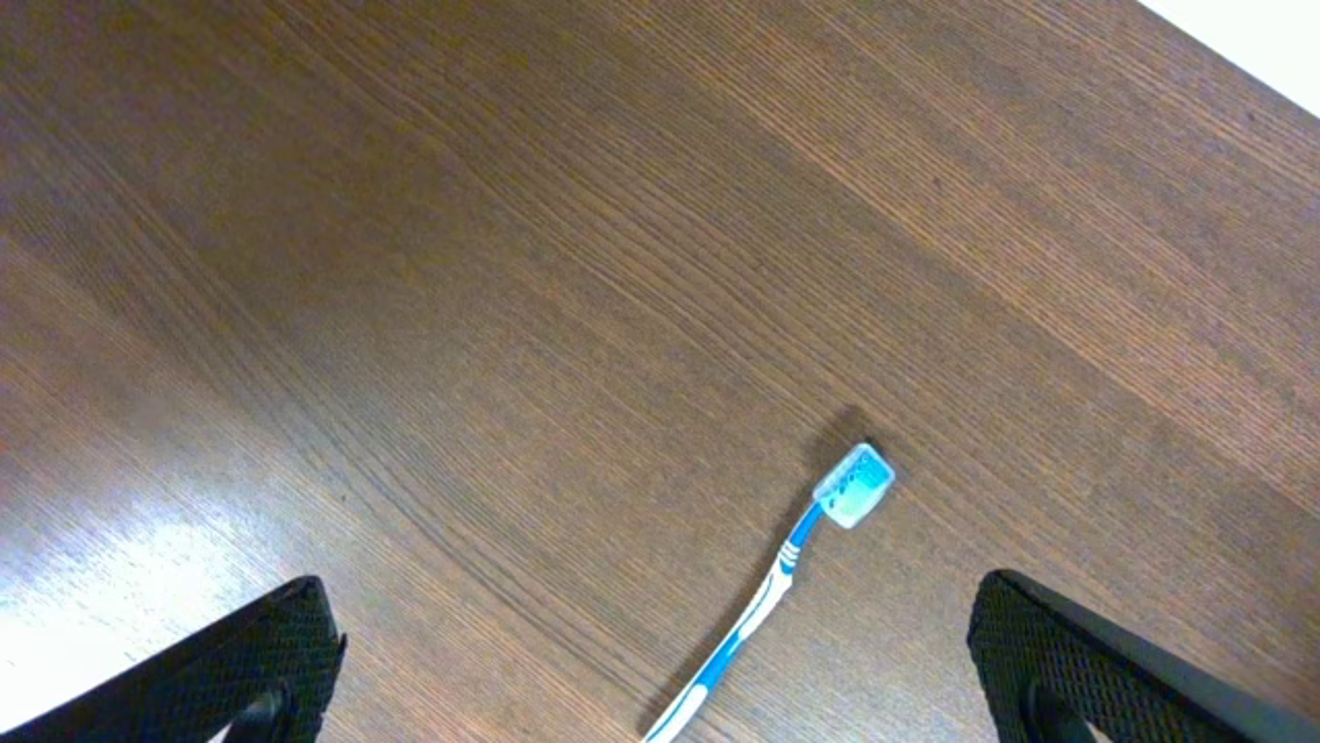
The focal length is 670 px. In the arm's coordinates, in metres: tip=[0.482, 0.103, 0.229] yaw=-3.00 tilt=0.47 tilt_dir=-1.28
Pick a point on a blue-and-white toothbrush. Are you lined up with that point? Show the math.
Blue-and-white toothbrush: at (850, 492)
Going straight down, the gripper lands at: (694, 445)
Gap right in the image ≈ 0.074 m
Gap up in the image ≈ -0.019 m
Image right, in the arm's axes = (cos(yaw), sin(yaw)) = (cos(-3.00), sin(-3.00)) = (-0.990, -0.141)
Image up, in the arm's axes = (-sin(yaw), cos(yaw)) = (0.141, -0.990)
Move = gap right × image right + gap up × image up = 0.074 × (-0.990, -0.141) + (-0.019) × (0.141, -0.990) = (-0.076, 0.008) m
Target = tip + move = (0.482, 0.103) + (-0.076, 0.008) = (0.406, 0.111) m
Length of the move = √((-0.076)² + 0.008²) = 0.076 m
Lined up (within 0.02 m)? 0.076 ≥ 0.02, so no
